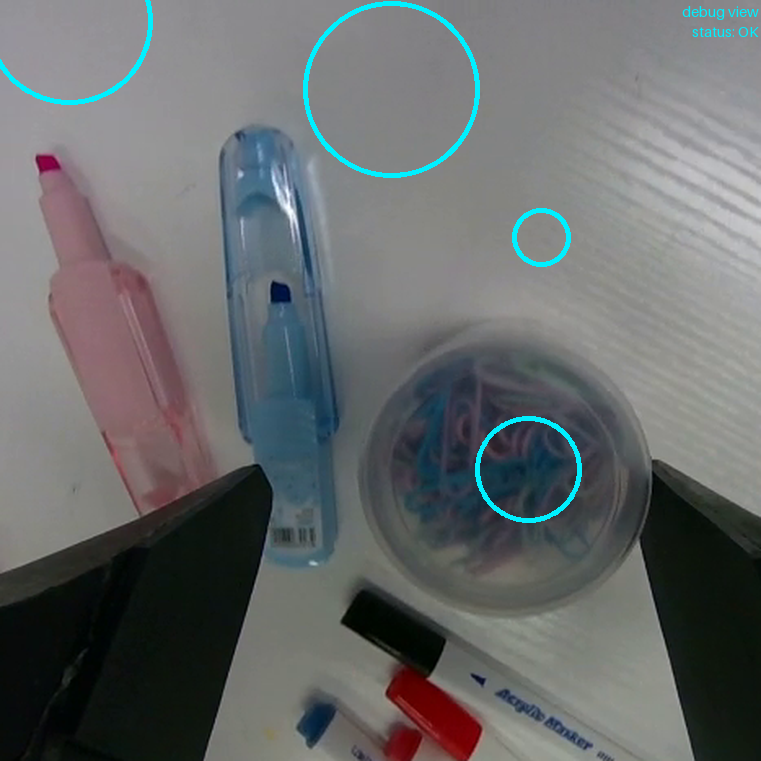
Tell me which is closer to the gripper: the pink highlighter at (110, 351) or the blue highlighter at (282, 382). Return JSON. {"answer": "blue highlighter"}
